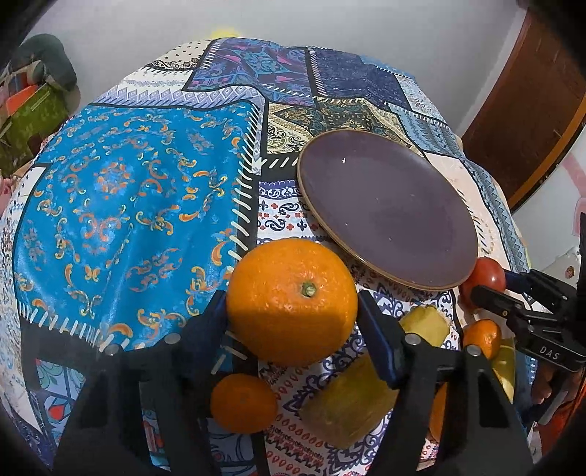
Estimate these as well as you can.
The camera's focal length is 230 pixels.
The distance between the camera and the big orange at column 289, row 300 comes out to 89 mm.
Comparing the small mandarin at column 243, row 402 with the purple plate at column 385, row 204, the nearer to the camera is the small mandarin.
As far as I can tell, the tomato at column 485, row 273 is 139 mm from the camera.
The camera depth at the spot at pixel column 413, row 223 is 189 mm.
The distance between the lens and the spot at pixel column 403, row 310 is 146 mm.
